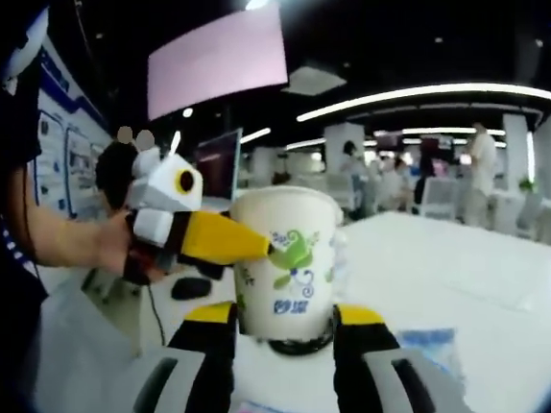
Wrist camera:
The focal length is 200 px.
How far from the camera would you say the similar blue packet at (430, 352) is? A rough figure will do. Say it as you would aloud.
sixteen centimetres
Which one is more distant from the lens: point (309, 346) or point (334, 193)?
point (334, 193)
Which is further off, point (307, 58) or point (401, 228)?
point (307, 58)
